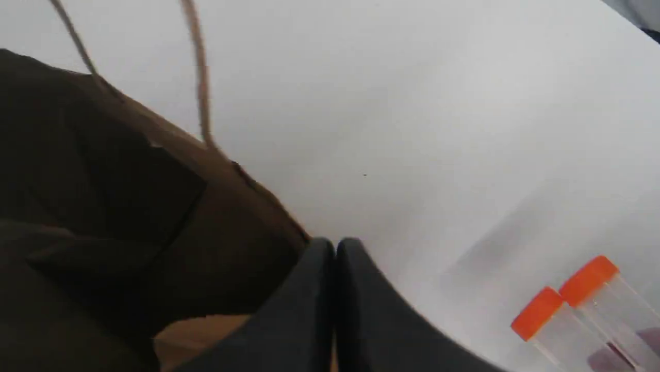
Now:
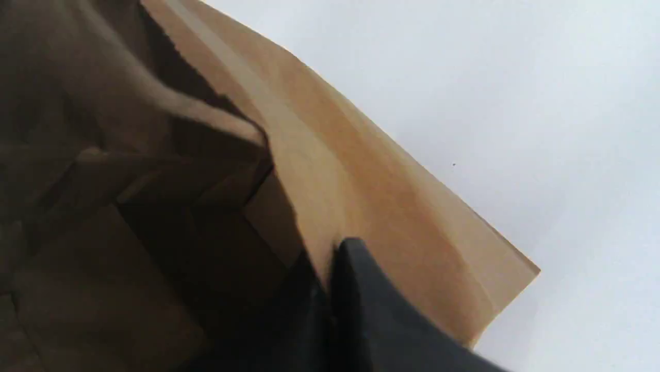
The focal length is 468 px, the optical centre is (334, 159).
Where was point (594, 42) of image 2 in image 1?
[507, 116]
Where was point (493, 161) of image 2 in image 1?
[409, 183]
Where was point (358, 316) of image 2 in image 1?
on the gripper
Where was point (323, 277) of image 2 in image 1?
on the gripper
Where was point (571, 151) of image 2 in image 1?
[469, 192]
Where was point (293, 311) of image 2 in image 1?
on the gripper
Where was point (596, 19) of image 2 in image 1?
[513, 100]
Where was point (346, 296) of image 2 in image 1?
on the gripper
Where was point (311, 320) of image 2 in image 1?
on the gripper
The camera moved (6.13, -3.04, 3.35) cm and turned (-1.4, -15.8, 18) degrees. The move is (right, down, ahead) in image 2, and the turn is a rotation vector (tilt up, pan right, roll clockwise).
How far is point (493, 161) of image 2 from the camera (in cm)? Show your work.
In image 1: (409, 183)
Lens distortion: small
Corrected for the turn = (409, 183) rotated by (1.4, 15.8, -18) degrees = (551, 125)
Parallax in x = 551 − 493 = 58 px
Pixels from centre = 551 − 334 = 217 px
Depth = (focal length × move right − pixels from centre × move ahead) ÷ parallax = (468 × 6.13 − 217 × 3.35) ÷ 58 = (2868.84 − 726.95) ÷ 58 = 2141.89 ÷ 58 = 36.9 cm
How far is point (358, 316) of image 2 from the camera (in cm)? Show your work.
In image 1: it moves with the camera, so can't triangulate
Depth ≈ 7.9 cm
